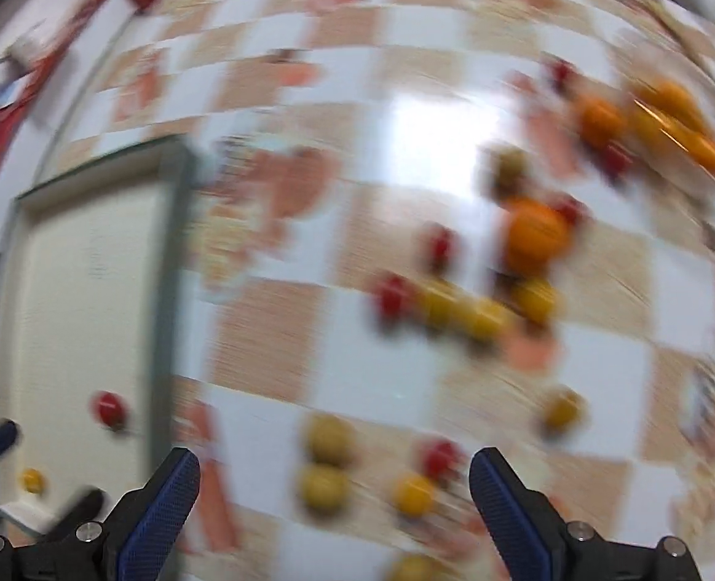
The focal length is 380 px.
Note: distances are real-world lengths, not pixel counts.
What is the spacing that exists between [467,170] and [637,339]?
0.138 metres

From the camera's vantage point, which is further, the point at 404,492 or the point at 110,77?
the point at 110,77

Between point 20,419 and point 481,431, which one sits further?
point 20,419

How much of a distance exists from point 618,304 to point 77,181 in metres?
0.404

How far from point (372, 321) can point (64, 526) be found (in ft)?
0.593

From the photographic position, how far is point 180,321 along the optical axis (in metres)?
0.217

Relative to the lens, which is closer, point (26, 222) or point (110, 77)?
point (26, 222)

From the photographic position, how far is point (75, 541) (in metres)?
0.052

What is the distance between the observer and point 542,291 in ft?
0.562

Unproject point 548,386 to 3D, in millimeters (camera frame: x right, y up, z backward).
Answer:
(100, -46, -174)

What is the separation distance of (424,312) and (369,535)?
0.121 meters

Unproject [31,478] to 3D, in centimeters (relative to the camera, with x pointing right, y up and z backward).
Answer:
(-26.4, -13.9, -19.1)

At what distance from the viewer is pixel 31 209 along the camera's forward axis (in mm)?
257

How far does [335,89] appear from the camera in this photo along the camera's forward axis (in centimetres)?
24.5

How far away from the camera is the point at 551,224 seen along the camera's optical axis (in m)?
0.164

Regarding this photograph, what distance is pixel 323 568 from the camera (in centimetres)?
16.7

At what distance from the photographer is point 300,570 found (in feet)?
0.550

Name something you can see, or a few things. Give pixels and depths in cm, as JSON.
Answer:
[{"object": "small yellow fruit", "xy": [32, 478], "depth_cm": 19.1}, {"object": "red tomato", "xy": [107, 407], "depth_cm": 19.0}, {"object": "yellow tomato", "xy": [414, 495], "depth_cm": 15.5}, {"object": "tray", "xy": [84, 275], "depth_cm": 23.8}]
